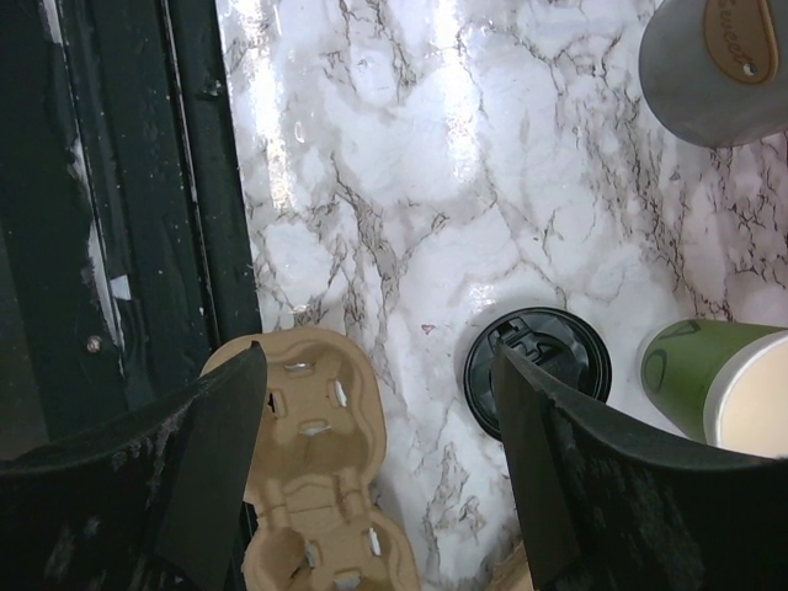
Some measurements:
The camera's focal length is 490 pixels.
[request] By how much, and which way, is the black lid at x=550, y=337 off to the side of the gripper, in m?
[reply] 0.105 metres right
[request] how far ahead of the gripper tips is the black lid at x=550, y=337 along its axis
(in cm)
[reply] 9.8 centimetres
